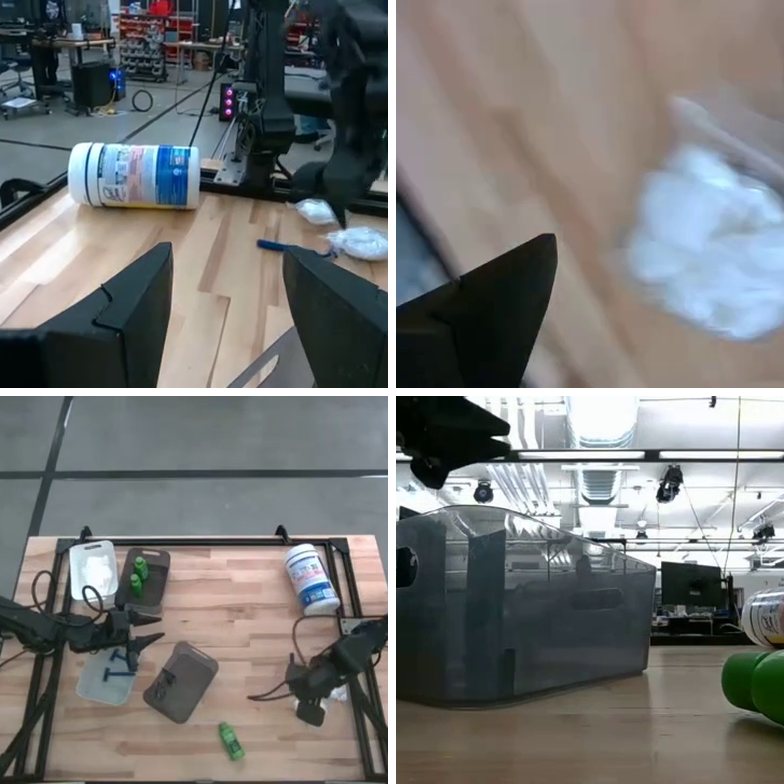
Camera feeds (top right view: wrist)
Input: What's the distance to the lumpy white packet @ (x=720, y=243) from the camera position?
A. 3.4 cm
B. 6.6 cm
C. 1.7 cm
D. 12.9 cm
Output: D
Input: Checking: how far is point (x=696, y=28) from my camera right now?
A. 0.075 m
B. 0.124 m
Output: B
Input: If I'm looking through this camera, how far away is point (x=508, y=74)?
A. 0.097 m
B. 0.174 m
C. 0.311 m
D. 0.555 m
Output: B
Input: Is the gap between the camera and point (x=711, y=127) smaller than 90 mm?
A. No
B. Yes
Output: A
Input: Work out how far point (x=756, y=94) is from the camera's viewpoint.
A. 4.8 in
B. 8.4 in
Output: A
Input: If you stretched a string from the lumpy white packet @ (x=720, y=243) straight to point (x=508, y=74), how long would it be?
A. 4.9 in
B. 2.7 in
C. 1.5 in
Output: A
